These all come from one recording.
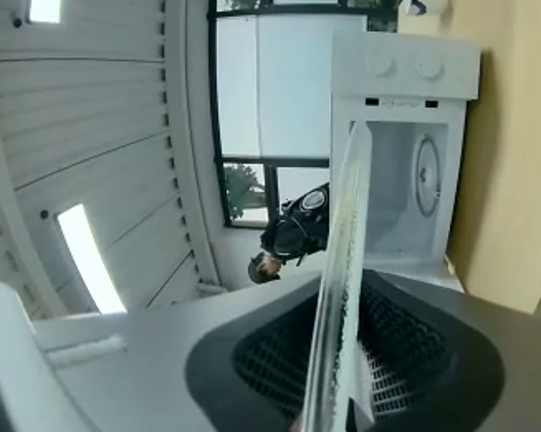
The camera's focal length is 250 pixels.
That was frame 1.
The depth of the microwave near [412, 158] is 55.5 cm.
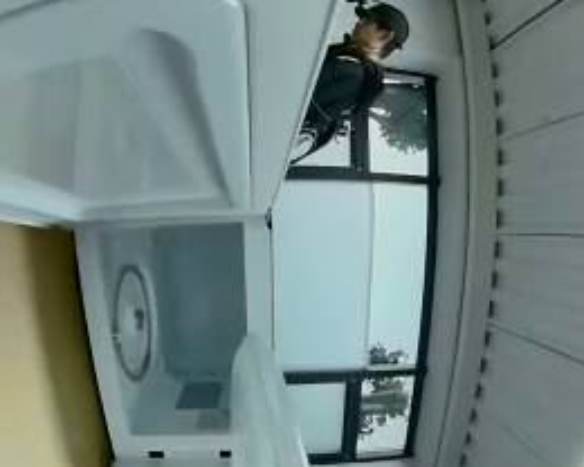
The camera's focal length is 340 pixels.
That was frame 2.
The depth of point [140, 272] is 51.7 cm.
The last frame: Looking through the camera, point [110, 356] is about 36.4 cm away.
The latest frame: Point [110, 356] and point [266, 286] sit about 21.4 cm from each other.
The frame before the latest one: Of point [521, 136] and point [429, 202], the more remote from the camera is point [429, 202].
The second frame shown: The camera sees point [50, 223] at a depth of 29.8 cm.
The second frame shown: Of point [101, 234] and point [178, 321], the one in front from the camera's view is point [101, 234].
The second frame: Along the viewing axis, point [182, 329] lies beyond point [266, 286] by 21.7 cm.
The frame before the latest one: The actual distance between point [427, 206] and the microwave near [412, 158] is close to 15.0 cm.
